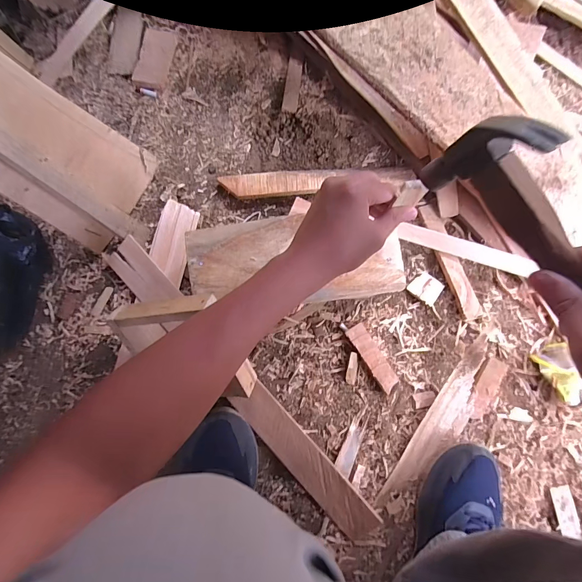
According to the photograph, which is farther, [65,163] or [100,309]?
[100,309]

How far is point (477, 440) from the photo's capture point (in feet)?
1.74

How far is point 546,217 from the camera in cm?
23.7

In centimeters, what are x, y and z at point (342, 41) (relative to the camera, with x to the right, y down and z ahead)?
(7.3, -35.2, 48.5)

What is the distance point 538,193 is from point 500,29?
418 millimetres

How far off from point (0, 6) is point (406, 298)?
849mm

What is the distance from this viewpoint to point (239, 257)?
0.43 m

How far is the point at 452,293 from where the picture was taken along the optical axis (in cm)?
57.2

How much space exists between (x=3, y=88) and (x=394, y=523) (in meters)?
0.74

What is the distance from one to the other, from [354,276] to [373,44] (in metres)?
0.34

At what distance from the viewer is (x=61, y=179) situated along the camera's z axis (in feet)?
1.41

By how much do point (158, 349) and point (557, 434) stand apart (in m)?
0.60

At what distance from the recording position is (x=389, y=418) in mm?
531

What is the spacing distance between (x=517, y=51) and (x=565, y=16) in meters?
0.21

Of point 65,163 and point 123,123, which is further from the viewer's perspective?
point 123,123

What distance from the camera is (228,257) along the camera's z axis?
430 mm

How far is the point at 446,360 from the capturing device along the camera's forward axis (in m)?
0.56

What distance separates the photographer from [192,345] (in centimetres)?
27.6

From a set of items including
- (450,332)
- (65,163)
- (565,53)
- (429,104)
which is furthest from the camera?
(565,53)

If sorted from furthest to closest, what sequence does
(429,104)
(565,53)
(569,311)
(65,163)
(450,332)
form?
(565,53) → (450,332) → (429,104) → (65,163) → (569,311)

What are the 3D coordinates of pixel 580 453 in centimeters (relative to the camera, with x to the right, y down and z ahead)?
(44.6, 25.0, 53.0)

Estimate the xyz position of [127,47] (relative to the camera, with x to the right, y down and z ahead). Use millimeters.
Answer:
(-287, -426, 603)

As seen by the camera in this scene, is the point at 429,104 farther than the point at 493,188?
Yes
